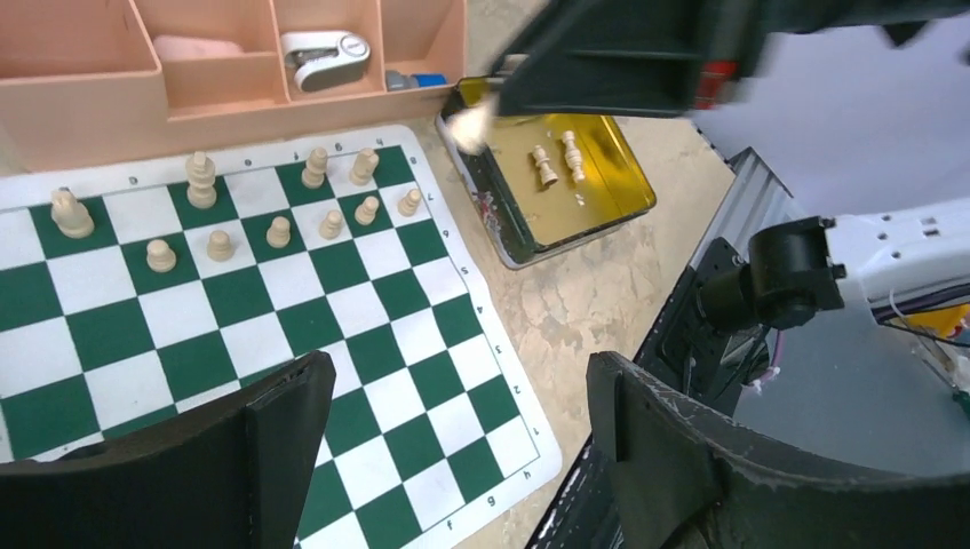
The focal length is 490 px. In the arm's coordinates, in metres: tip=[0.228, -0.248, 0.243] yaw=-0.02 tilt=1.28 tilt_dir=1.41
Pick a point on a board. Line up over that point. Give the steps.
Board: at (133, 342)
Where the gripper would land: (336, 438)
Error right in the picture: about -0.131 m
Error up in the picture: about 0.050 m
Picture right, in the arm's axes = (cos(yaw), sin(yaw)) = (cos(-0.02), sin(-0.02)) = (1.000, -0.020)
Picture up, in the arm's axes = (-sin(yaw), cos(yaw)) = (0.020, 1.000)
Move = error right * picture right + error up * picture up = -0.131 * (1.000, -0.020) + 0.050 * (0.020, 1.000) = (-0.130, 0.053) m
New position = tip + move = (0.228, -0.248) + (-0.130, 0.053) = (0.098, -0.195) m
Length of the move = sqrt((-0.130)^2 + 0.053^2) = 0.140 m
Already lined up (within 0.02 m)? 0.140 >= 0.02, so no
